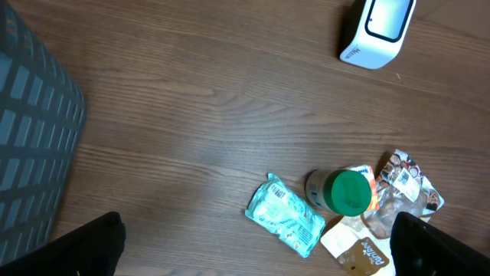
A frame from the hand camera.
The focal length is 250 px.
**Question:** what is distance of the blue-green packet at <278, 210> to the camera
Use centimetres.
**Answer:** 39.0 centimetres from the camera.

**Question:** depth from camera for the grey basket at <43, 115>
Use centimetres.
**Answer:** It's about 25.0 centimetres away.

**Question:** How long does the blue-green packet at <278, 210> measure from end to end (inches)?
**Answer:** around 4.8 inches

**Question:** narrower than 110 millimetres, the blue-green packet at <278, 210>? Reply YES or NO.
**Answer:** YES

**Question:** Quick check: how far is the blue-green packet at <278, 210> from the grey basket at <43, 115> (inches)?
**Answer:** Somewhere around 12.7 inches.

